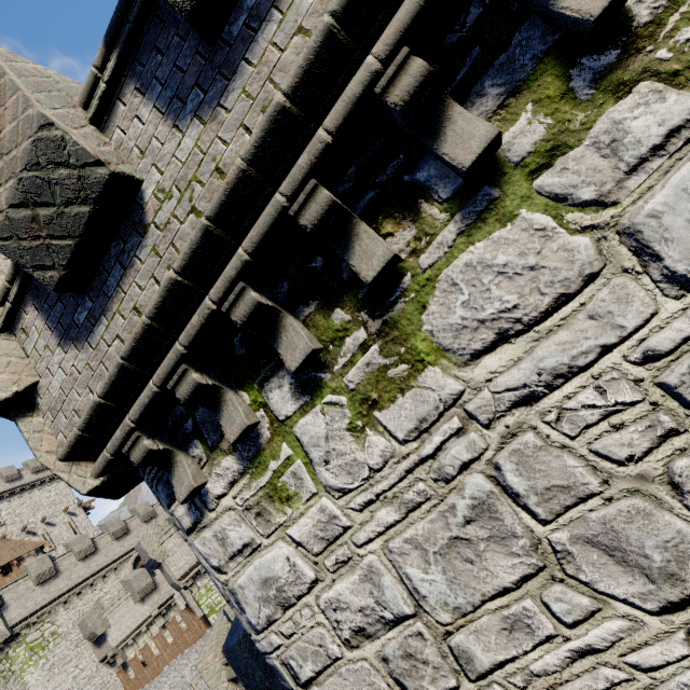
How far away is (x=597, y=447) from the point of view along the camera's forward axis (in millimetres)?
2287

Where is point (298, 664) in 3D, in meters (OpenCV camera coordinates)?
(-0.46, 3.12, 3.37)

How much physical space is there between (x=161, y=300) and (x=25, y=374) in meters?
2.30

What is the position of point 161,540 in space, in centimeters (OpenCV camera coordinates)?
(-1070, 1139, 2008)

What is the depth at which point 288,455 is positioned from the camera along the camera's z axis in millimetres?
3242

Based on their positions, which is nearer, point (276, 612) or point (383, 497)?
point (383, 497)

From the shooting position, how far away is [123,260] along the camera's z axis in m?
3.24

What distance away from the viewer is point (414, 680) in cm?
291

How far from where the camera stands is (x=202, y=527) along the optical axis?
374cm

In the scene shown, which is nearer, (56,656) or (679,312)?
(679,312)

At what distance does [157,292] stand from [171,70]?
183 cm

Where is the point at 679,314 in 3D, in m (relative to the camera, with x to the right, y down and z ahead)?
(2.02, -0.19, 2.08)

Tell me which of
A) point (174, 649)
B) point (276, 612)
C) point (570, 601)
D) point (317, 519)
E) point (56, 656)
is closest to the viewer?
point (570, 601)

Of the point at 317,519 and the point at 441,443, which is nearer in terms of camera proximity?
the point at 441,443

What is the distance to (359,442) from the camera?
2951mm

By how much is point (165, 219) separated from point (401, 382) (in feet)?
8.07

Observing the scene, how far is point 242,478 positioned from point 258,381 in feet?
3.38

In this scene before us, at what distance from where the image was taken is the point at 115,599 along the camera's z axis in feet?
88.4

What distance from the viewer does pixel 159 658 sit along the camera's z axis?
960 inches

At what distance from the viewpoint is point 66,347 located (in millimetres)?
3680

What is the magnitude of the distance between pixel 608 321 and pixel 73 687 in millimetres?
39488

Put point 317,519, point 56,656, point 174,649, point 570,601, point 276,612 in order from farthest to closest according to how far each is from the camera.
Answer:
point 56,656, point 174,649, point 276,612, point 317,519, point 570,601

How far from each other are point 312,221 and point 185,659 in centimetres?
3210
